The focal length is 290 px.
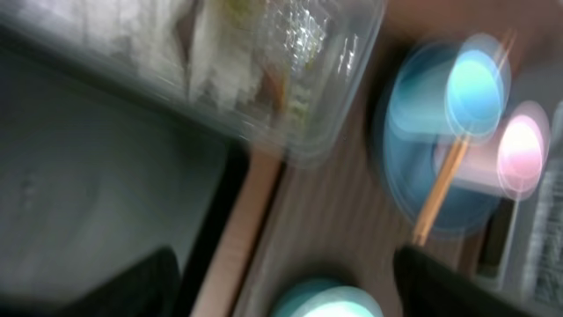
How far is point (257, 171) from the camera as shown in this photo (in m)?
0.27

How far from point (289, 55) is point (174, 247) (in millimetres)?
190

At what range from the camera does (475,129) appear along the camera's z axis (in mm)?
259

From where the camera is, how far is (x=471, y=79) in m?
0.27

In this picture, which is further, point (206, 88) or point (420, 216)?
point (420, 216)

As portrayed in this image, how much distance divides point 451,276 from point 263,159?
211 millimetres

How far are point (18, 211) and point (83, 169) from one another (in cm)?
4.8

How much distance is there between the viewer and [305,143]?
0.18 m

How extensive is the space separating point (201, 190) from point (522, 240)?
394 mm

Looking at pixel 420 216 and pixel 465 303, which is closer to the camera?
pixel 465 303

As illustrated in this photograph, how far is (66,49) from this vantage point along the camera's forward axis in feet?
0.67

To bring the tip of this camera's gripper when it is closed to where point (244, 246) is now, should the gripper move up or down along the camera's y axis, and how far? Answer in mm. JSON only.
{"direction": "down", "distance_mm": 47}

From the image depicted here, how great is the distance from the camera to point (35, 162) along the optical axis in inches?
7.89

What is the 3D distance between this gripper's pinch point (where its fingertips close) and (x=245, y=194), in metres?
0.17

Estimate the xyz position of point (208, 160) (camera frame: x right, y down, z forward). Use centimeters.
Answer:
(-6.6, 0.1, 24.8)

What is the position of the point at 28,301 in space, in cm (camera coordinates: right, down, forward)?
(-18.1, 10.1, 20.1)

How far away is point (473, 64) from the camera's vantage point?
25.8cm

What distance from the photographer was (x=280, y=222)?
27.6 cm

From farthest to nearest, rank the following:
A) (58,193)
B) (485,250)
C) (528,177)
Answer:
(485,250), (528,177), (58,193)

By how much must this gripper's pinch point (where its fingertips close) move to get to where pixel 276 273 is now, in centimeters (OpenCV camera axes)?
(-0.6, 7.7, 18.1)

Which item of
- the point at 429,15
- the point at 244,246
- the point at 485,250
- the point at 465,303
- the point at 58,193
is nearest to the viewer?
the point at 465,303

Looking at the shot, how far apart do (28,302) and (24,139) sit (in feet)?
0.38

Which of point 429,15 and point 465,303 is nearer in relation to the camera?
point 465,303

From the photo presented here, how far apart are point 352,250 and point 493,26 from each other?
0.38 m

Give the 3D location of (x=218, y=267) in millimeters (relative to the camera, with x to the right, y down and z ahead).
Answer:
(-58, 97, 255)

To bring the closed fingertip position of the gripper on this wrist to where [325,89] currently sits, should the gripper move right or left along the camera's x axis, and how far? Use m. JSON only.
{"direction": "right", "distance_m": 0.032}

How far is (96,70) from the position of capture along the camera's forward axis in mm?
213
